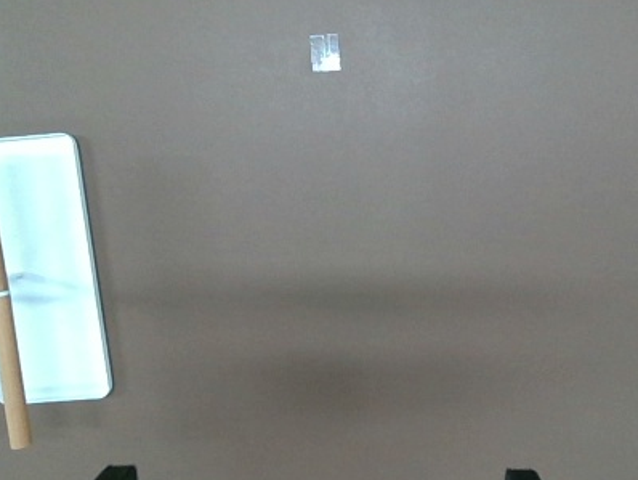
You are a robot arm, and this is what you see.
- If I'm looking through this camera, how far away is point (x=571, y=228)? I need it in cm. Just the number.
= 52.7
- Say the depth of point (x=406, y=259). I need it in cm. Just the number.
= 54.2
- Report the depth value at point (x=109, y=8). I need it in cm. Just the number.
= 53.3
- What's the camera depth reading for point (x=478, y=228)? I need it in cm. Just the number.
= 53.4
